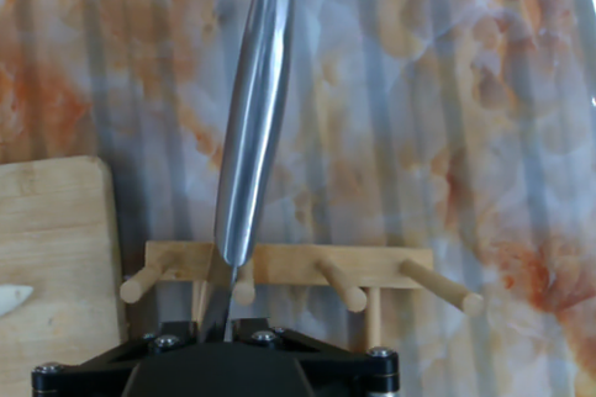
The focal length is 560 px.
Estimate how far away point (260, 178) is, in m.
0.222
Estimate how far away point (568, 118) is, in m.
0.312
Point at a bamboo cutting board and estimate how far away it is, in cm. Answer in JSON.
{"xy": [9, 223], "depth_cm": 31.2}
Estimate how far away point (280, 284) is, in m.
0.319
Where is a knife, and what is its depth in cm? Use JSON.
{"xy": [263, 62], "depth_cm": 22.6}
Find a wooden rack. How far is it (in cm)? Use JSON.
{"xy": [406, 266], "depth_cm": 29.7}
